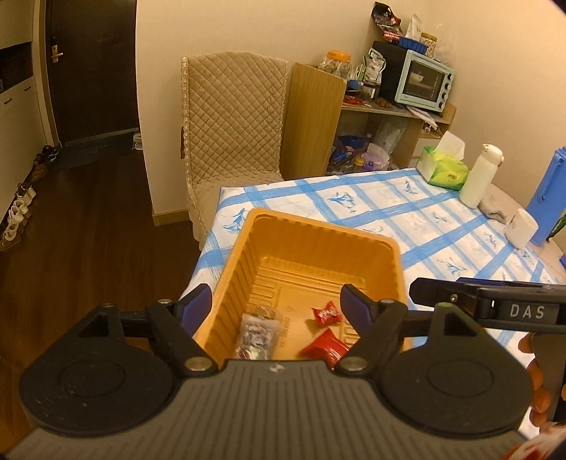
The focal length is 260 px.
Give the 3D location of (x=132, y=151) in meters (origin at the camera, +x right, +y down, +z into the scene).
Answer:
(-1.298, -0.652, 2.068)

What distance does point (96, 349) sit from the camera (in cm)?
5.6

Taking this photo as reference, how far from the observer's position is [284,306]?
0.327 meters

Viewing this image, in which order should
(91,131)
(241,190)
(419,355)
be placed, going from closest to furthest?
(419,355)
(241,190)
(91,131)

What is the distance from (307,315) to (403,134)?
4.352 ft

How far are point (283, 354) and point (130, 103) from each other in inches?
105.82

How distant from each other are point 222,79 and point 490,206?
1003 mm

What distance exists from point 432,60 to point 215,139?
1.175 meters

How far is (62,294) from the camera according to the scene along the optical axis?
979 millimetres

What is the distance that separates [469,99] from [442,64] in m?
0.259

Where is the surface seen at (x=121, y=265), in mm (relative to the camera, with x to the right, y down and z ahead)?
(-810, 218, 1200)

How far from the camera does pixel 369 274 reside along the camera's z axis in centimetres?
36.4

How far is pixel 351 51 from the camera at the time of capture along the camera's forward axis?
1148 millimetres

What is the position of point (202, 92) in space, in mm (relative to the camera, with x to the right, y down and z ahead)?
(-275, -488, 871)

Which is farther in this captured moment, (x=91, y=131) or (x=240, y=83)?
(x=91, y=131)

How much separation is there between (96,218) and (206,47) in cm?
122.9

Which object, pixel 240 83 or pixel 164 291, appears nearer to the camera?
pixel 240 83

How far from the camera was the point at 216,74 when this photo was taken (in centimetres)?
85.7

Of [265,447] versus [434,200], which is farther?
[434,200]

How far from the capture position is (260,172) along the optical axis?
1181 millimetres

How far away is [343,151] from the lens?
124.1 centimetres

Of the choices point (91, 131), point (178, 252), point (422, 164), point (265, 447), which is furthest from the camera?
point (91, 131)

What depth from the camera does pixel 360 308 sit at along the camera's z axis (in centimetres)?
10.8
